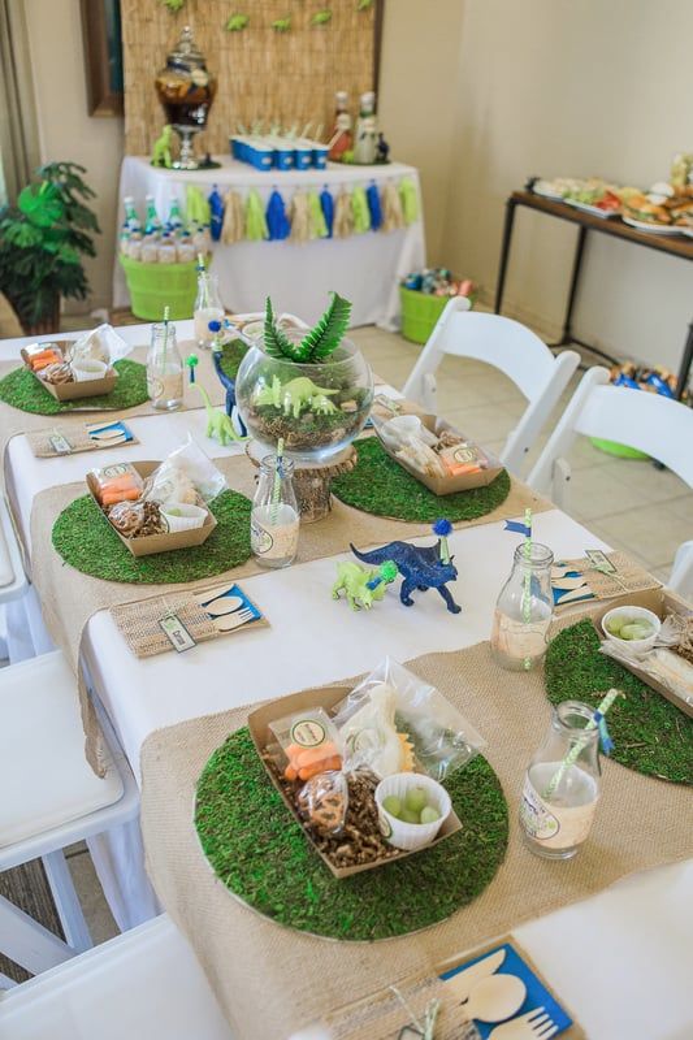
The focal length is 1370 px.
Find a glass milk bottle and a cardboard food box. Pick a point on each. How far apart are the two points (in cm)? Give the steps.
Glass milk bottle: at (562, 784), depth ≈ 133.1 cm
Cardboard food box: at (267, 739), depth ≈ 141.4 cm
Gap across the image ≈ 29.3 cm
Depth gap = 141.4 − 133.1 = 8.3 cm
Straight-line distance = √(gap across the image² + depth gap²) = √(29.3² + 8.3²) = 30.5 cm
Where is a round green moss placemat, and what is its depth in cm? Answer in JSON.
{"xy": [310, 884], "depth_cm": 127.7}
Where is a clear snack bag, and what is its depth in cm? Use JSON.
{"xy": [403, 726], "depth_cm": 143.7}
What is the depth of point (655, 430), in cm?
205.0
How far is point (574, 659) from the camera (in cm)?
157.8
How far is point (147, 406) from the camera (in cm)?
212.7
